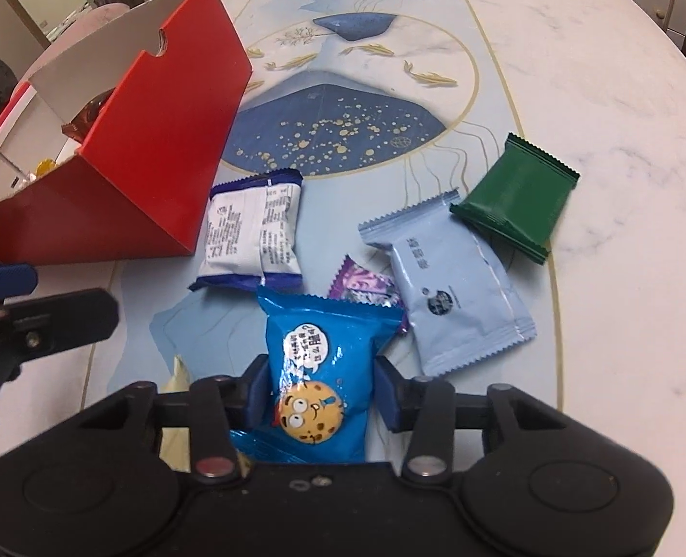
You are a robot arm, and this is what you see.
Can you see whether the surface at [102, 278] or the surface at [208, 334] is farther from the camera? the surface at [102, 278]
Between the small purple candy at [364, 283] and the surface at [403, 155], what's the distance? about 94 millimetres
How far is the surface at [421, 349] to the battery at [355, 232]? I can't find the battery in this picture.
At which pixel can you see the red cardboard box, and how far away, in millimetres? [147, 168], 168 millimetres
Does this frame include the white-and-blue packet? yep
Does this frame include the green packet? yep
